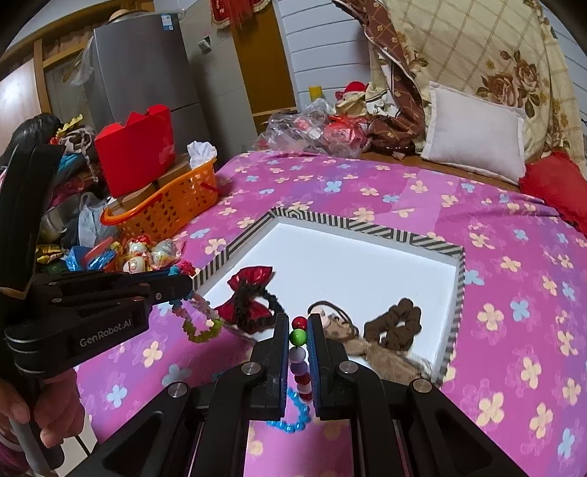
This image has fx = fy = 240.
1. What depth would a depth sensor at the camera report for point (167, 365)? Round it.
around 0.24 m
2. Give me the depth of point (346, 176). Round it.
around 0.59 m
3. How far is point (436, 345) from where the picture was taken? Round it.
around 0.20 m
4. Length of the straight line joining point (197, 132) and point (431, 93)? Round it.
around 1.24 m
